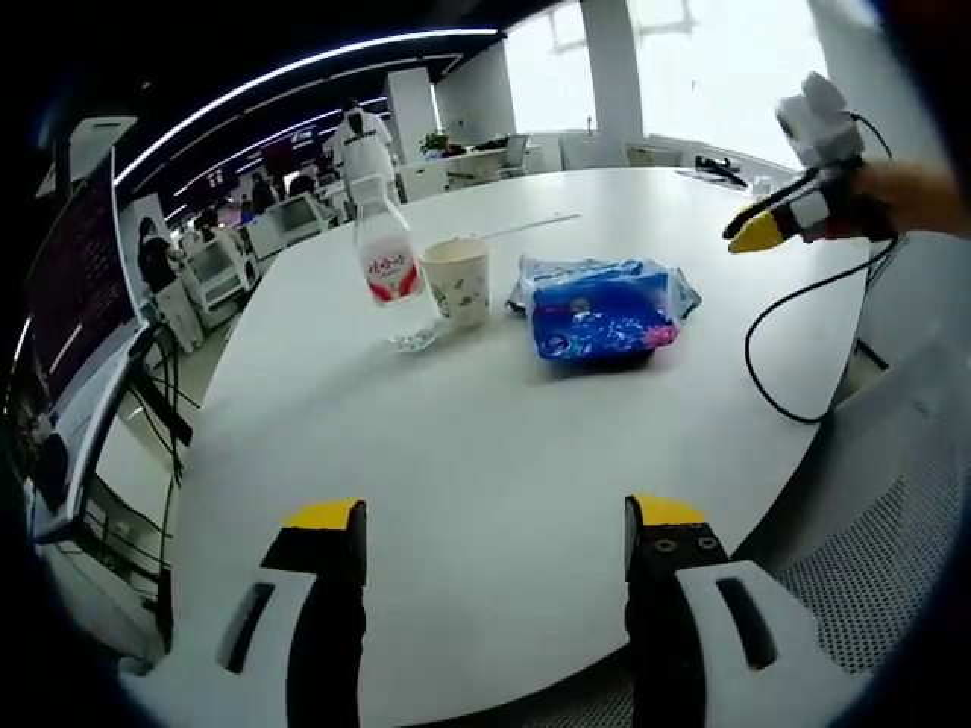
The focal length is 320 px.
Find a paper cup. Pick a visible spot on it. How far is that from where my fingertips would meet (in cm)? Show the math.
Where the fingertips would meet: pixel (489, 484), depth: about 12.4 cm
Paper cup: pixel (458, 282), depth: about 29.8 cm
Forward = object depth - fingertip depth = 29.8 - 12.4 = 17.4 cm
Right of the fingertips: about -3.2 cm
Down from the fingertips: about -12.5 cm
Total distance = sqrt(forward^2 + right^2 + down^2) = sqrt(17.4^2 + (-3.2)^2 + (-12.5)^2) = 21.7 cm
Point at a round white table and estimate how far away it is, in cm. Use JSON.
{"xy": [455, 486], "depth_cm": 20.4}
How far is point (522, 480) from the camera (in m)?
0.202
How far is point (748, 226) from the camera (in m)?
0.164
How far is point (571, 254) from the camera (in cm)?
46.1
